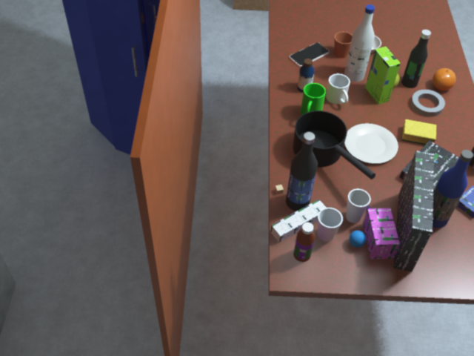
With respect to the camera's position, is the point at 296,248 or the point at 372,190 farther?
the point at 372,190

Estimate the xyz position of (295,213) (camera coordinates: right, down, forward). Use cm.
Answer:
(17.7, 10.6, 179.4)

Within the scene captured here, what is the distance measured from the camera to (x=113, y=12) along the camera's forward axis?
2.364m

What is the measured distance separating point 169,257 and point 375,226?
64.5 centimetres

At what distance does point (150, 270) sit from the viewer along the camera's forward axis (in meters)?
1.581

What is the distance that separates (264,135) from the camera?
124.91 inches

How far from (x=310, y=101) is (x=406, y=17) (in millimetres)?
765

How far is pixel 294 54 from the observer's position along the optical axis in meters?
2.300

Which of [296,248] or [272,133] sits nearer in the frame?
[296,248]

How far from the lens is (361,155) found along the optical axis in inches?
78.05

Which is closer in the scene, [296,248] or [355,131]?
[296,248]

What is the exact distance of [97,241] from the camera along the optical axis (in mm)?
2731

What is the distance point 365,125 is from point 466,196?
1.359 feet

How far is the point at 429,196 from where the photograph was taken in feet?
5.351

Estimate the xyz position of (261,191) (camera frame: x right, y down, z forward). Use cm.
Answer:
(11.9, 6.8, 293.6)

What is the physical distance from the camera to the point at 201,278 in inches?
103.36

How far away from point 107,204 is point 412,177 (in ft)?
5.326
